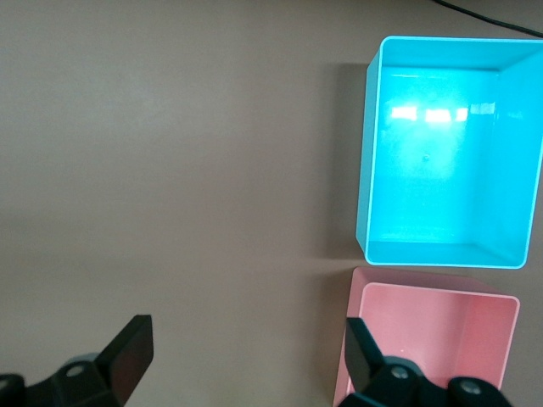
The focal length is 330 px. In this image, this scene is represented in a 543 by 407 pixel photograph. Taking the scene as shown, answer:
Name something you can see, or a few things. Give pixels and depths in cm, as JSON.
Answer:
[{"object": "pink bin", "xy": [424, 338], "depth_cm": 59.9}, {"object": "blue bin", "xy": [442, 161], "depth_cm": 55.7}]

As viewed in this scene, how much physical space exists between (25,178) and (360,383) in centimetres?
65.3

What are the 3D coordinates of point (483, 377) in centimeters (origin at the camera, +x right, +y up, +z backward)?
(35.0, -28.9, -54.3)

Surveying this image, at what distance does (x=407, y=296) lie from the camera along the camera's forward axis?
23.13 inches

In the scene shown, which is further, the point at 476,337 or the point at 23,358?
the point at 23,358

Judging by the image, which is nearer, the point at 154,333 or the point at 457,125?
the point at 457,125

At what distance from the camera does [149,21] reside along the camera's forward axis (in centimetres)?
52.6

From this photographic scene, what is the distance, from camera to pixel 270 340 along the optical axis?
607 mm

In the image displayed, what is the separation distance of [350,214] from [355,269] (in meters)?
0.098

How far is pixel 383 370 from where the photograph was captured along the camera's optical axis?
10.8cm

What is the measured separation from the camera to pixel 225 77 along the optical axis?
0.538 meters

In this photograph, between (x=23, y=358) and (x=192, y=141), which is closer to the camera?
(x=192, y=141)

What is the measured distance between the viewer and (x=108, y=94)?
0.544m

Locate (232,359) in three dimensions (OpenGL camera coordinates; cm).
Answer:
(-7.6, -29.1, -61.3)

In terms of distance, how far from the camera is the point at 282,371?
61.6 centimetres

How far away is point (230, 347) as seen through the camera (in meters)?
0.609

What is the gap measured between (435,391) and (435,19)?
0.590m

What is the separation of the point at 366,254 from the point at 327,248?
113 millimetres
